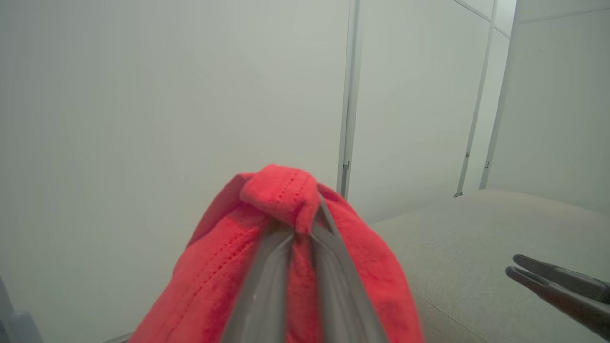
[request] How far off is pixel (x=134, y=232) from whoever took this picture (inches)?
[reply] 22.3in
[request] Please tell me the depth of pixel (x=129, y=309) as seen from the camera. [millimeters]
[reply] 599mm
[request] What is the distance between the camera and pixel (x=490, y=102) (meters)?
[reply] 1.362m
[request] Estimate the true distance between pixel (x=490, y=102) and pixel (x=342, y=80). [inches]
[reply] 44.1in
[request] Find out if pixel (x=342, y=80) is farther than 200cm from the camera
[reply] no
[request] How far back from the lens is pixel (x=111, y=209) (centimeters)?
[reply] 52.8cm
